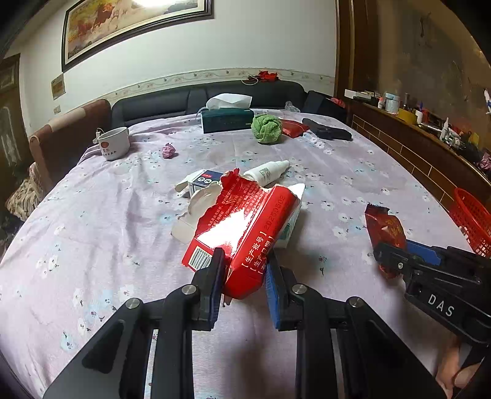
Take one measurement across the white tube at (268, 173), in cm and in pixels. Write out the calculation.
Physical size ≈ 2.8 cm
Endpoints: (264, 164), (271, 181)
Size in the image = sqrt((271 - 264)^2 + (181 - 164)^2) = 18 px
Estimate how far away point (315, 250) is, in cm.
18.6
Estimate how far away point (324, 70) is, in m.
1.38
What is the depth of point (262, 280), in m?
0.10
